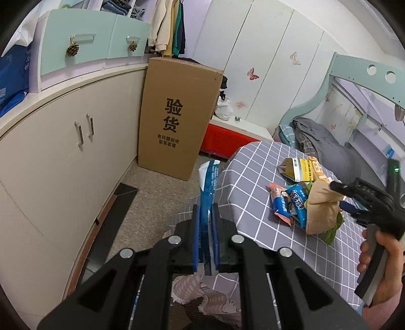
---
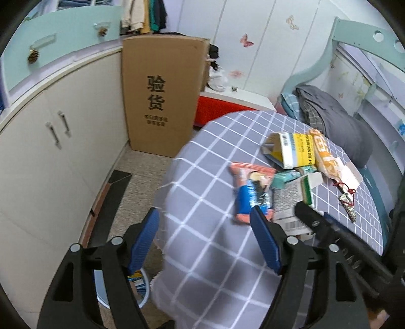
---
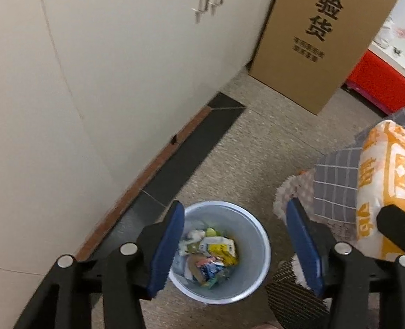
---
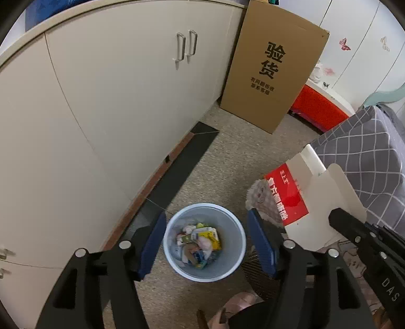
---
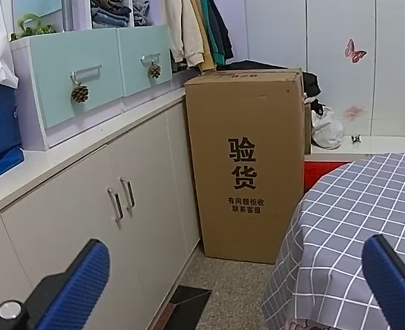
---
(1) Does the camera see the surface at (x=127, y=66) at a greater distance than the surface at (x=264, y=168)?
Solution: No.
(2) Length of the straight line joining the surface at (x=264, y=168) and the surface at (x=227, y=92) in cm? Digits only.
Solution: 33.9
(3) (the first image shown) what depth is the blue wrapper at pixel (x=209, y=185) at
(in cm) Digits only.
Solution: 12.1
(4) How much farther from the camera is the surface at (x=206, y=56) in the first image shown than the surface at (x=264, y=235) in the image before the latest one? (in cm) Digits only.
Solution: 113.4
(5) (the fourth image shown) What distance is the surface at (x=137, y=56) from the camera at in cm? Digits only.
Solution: 29.2
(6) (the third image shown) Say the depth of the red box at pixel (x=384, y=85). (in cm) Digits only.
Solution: 97.4
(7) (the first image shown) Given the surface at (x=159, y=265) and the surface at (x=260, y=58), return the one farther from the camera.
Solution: surface at (x=260, y=58)
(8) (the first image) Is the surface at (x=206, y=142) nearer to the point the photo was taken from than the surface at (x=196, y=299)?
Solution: No.
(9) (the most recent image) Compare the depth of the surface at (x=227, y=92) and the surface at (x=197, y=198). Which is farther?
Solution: surface at (x=197, y=198)
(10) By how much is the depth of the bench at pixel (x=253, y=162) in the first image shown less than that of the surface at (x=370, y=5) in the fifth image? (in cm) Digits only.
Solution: 113.2
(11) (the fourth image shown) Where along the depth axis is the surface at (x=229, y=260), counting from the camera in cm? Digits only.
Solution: 46.3
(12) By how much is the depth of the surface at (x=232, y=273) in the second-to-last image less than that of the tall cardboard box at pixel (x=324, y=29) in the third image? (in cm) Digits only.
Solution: 11.8
